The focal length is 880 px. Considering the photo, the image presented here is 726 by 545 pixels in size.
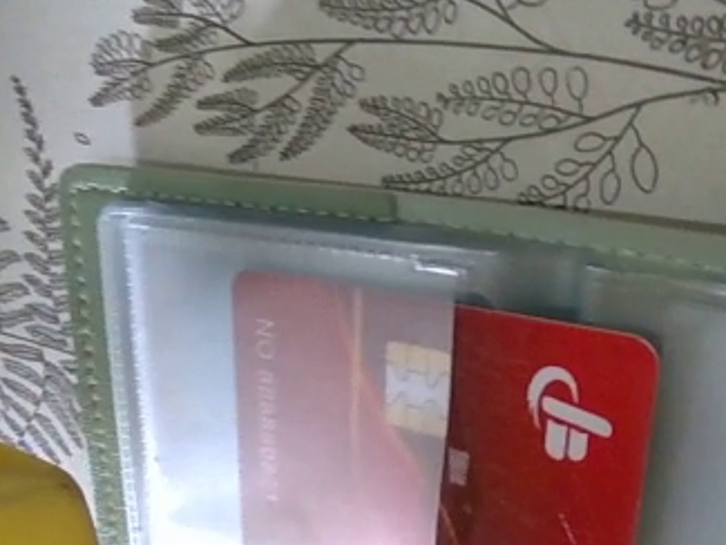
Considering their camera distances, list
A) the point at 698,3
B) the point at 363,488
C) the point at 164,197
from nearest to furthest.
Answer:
the point at 698,3
the point at 363,488
the point at 164,197

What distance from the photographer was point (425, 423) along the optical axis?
103 millimetres

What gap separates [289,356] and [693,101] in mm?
55

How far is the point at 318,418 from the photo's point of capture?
0.112 metres

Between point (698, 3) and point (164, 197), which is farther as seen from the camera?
point (164, 197)

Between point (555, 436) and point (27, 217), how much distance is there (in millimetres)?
104

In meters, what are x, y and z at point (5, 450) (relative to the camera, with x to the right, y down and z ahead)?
(-0.049, 0.024, 0.115)

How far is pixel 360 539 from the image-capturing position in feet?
0.370

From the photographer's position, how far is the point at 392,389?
0.104m

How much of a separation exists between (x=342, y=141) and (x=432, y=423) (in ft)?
0.126

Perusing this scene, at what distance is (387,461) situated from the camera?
0.352ft

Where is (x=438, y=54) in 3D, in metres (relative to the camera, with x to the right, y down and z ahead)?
(0.009, -0.025, 0.105)

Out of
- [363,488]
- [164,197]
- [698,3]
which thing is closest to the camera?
[698,3]

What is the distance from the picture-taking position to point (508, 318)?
0.314 feet

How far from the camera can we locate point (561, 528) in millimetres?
97

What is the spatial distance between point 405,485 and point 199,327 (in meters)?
0.036

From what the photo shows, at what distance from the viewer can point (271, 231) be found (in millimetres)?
110

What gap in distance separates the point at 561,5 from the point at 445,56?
14 millimetres

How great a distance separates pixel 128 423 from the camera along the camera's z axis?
13.7 cm

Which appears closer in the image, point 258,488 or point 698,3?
point 698,3

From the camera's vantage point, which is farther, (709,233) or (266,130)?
(266,130)

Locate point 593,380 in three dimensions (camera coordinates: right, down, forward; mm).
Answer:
(24, 11, 92)
